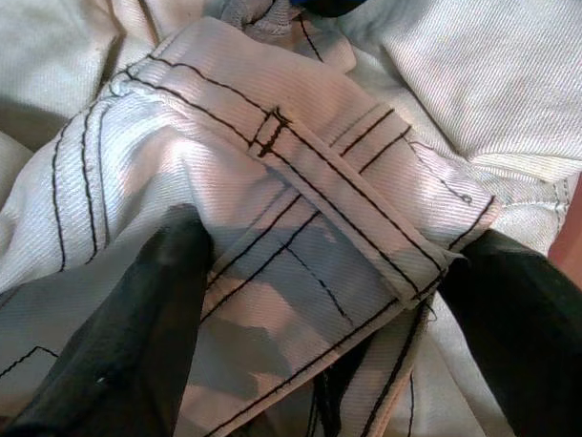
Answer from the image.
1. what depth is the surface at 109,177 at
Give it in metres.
0.087 metres.
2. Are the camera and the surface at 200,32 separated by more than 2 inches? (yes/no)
Yes.
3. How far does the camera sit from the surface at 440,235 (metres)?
0.082 metres.
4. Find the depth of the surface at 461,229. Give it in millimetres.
82 millimetres.
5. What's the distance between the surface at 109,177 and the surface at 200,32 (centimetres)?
3.8 centimetres.
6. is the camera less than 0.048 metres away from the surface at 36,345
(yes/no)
No.
